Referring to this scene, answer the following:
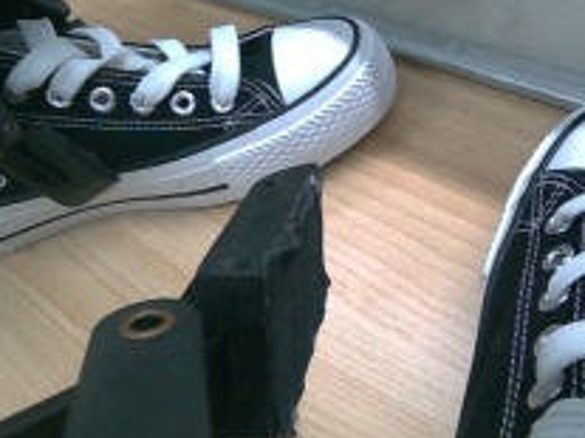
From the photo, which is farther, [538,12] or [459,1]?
[459,1]

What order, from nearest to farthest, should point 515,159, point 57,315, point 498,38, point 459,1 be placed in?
point 515,159 → point 57,315 → point 498,38 → point 459,1

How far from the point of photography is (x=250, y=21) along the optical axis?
15.18 inches

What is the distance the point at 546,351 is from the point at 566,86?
0.183 m

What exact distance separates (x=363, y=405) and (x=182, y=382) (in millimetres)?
159

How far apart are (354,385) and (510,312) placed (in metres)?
0.074

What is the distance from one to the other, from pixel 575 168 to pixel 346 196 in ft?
0.357

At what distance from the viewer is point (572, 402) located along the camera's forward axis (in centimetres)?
10.6

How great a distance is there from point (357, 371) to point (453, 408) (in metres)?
0.037

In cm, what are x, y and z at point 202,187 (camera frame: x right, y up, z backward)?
(-3.8, 1.4, -27.8)

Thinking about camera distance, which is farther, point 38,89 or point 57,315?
point 57,315

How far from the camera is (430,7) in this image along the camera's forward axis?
33.6 cm

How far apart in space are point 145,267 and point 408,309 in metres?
0.120

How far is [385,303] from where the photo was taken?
0.232 m

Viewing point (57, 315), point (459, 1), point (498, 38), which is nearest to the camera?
point (57, 315)

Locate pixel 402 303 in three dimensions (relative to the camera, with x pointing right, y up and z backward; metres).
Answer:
(0.042, -0.032, -0.229)

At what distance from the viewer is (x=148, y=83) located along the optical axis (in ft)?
0.849

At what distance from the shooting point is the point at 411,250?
24.3cm

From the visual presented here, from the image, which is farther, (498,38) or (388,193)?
(498,38)

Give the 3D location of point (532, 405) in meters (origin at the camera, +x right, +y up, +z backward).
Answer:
(0.050, -0.040, -0.125)

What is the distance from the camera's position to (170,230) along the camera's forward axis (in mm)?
293

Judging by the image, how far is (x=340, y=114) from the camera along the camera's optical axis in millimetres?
259

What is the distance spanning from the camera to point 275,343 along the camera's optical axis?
0.250 feet
